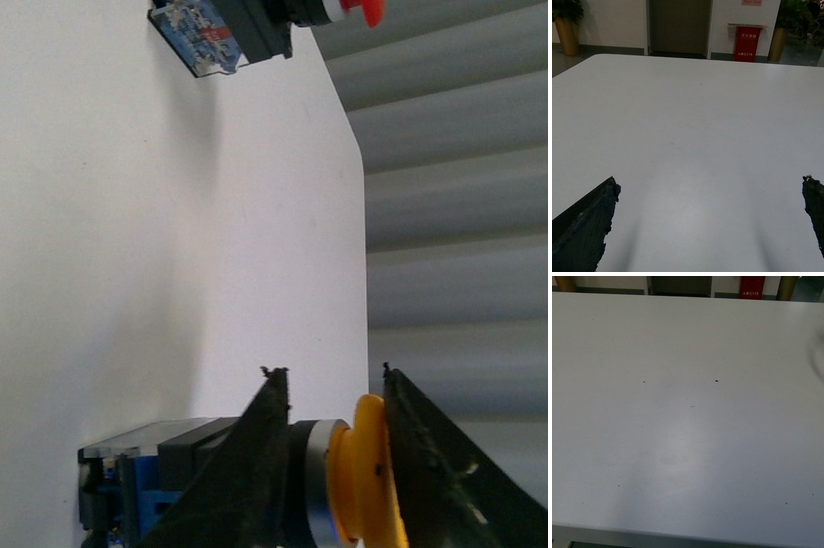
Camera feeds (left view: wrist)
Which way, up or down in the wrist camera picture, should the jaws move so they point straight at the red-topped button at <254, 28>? up
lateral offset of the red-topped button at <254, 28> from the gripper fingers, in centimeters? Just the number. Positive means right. -2.0
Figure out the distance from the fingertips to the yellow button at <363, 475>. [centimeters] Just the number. 2.2
